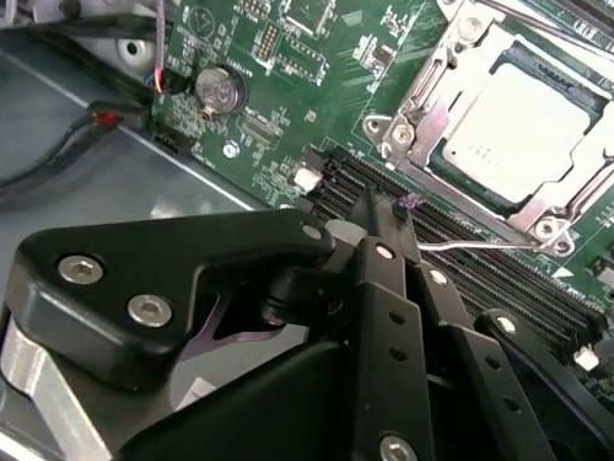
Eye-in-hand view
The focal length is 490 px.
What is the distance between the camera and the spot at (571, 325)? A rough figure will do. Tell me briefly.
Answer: Close to 206 mm.
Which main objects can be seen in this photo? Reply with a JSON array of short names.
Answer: ["green circuit board", "processor in socket", "memory slots", "coin cell battery", "cables", "black robot gripper"]
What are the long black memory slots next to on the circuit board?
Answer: The memory slots are next to the processor socket.
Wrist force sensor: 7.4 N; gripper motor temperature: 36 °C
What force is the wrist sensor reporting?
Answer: 7.4 N
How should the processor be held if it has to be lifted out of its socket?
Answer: By its edges, without touching the contacts.
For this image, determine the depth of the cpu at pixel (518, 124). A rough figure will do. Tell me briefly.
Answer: 175 mm.
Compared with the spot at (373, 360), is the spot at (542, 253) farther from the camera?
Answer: Yes.
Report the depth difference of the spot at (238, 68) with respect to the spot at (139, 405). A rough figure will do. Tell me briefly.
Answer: by 144 mm
